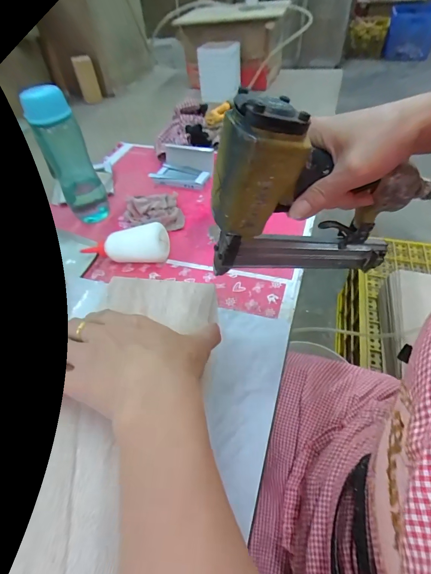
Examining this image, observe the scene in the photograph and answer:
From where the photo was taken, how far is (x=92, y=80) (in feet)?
3.588

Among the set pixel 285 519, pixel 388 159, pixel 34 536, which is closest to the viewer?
pixel 34 536

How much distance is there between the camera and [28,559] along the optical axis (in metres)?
0.201

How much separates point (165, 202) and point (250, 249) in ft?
1.163

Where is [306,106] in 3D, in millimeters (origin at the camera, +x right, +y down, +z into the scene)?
(352, -702, 1213)

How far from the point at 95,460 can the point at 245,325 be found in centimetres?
24.0

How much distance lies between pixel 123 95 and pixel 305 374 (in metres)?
1.231

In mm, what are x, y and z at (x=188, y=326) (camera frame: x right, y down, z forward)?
(-27, 40, 313)

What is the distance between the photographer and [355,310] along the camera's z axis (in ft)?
3.302

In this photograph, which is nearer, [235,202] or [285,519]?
[235,202]

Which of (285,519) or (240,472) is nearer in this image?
(240,472)

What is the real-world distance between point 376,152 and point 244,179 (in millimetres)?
105

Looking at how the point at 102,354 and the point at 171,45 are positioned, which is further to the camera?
the point at 171,45

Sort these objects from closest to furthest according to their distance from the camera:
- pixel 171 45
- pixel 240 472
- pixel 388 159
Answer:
pixel 388 159 → pixel 240 472 → pixel 171 45

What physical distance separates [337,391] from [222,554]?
32.0 centimetres

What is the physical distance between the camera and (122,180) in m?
0.754

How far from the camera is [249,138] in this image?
0.710 feet

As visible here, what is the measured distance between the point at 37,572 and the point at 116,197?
0.632m

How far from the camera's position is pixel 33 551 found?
20.4 centimetres

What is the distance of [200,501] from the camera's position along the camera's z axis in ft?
0.488

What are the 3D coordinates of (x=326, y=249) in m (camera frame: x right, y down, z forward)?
(0.124, -0.043, 0.352)

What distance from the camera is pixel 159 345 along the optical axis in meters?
0.228

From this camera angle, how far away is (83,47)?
1.114m
